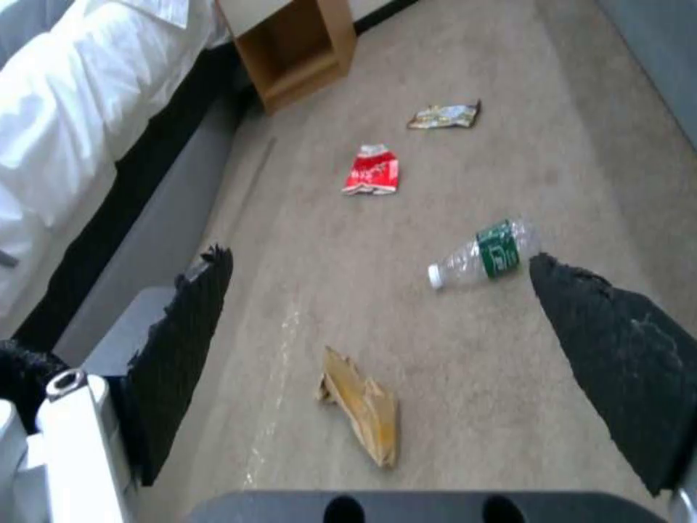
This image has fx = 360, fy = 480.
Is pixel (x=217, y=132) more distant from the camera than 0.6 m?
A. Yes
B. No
A. Yes
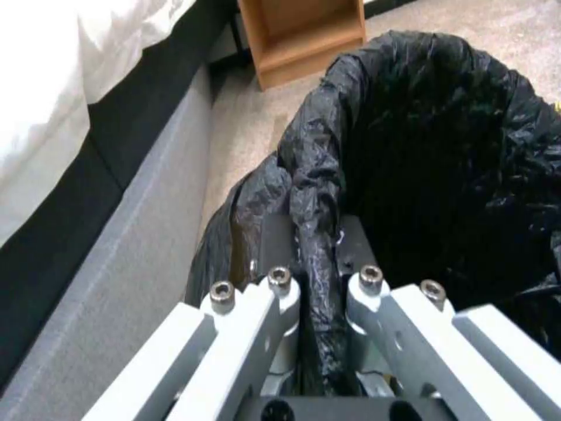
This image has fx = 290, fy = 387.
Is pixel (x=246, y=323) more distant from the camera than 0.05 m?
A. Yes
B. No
A. Yes
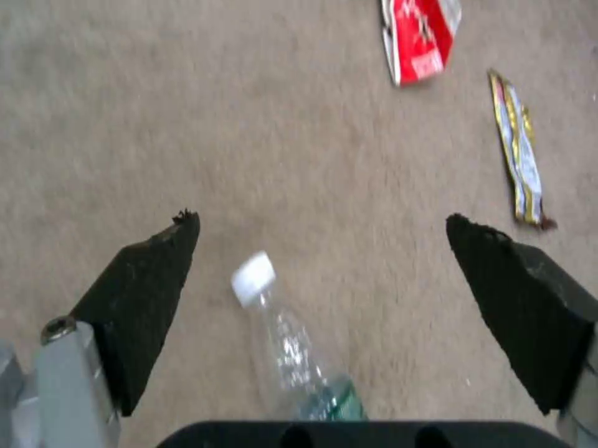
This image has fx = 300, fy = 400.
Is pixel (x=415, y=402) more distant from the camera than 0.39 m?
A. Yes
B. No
B. No
